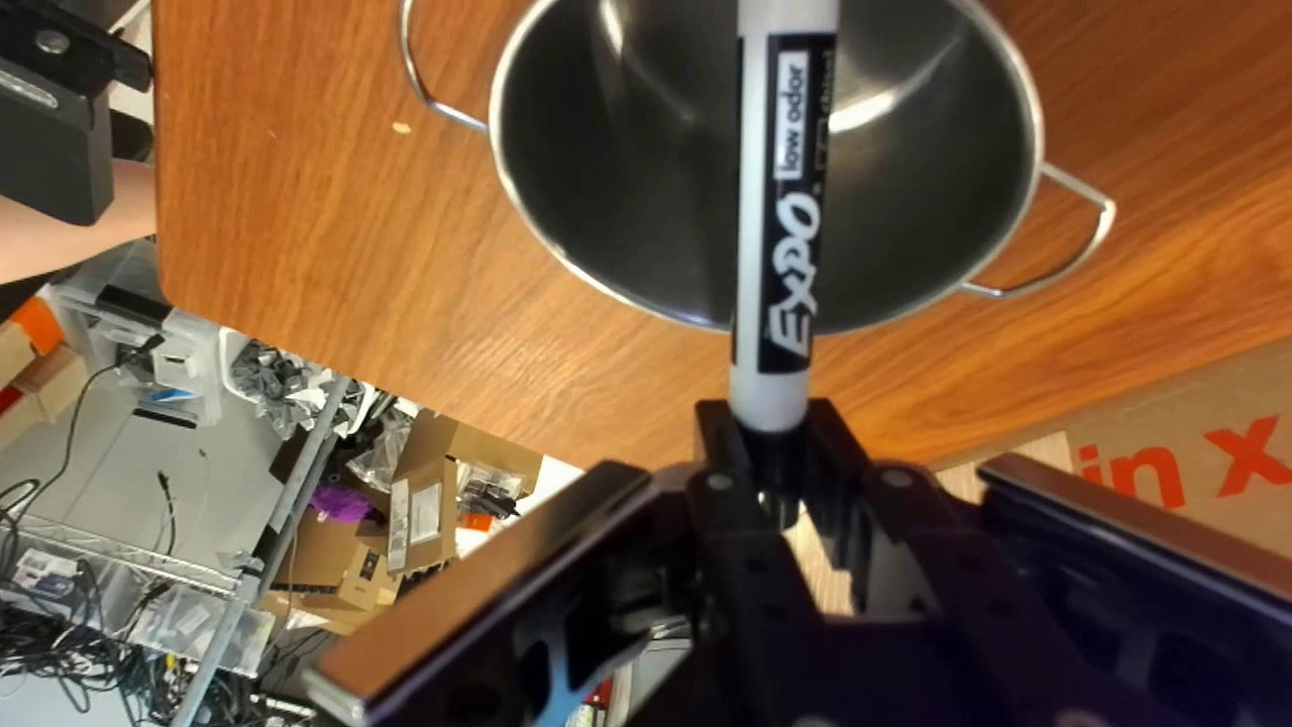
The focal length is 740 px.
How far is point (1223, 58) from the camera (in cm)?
17.0
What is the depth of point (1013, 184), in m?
0.127
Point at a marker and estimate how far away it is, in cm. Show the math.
Pixel: (773, 84)
Opposite edges: (739, 215), (821, 217)
Apparent span = sqrt((821 - 739)^2 + (217 - 215)^2) = 82 px
Real span: about 1.5 cm
Depth = focal length * real span / apparent span = 740 * 1.5 / 82 = 13.5 cm
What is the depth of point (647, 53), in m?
0.195
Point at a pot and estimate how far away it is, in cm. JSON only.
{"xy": [612, 127], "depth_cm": 18.6}
